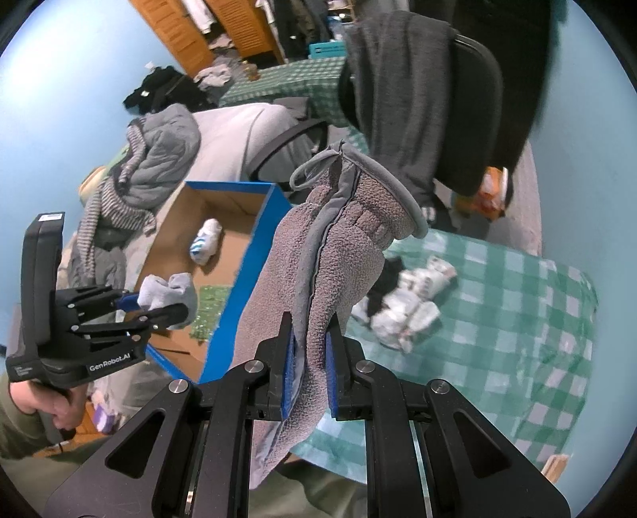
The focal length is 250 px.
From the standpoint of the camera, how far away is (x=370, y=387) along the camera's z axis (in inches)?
2.68

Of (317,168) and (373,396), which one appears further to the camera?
(317,168)

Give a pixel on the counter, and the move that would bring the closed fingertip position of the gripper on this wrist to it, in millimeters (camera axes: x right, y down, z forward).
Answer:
(498, 319), offset (267, 51, 133)

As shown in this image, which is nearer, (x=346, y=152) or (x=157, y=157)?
(x=346, y=152)

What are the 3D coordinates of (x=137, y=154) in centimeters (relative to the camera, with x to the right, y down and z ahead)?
(-90.1, -54.2, 98.6)

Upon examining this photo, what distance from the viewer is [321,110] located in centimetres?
144.2

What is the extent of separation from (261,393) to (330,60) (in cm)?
193.0

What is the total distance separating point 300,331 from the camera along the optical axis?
4.50 inches

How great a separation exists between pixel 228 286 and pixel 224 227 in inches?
5.37

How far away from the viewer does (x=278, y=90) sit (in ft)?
4.54

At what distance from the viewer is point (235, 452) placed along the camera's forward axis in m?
0.04

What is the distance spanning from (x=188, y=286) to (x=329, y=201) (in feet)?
0.49

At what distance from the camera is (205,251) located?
44.1cm

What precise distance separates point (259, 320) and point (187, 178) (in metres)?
1.19

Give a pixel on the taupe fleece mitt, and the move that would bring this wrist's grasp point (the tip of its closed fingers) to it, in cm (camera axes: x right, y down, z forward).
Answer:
[319, 255], offset (0.4, -3.7, -0.7)

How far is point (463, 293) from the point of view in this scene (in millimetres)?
297

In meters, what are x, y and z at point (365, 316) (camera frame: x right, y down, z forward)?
(0.077, 0.080, 0.319)

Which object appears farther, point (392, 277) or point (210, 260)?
point (210, 260)

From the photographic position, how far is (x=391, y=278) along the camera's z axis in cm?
31.3
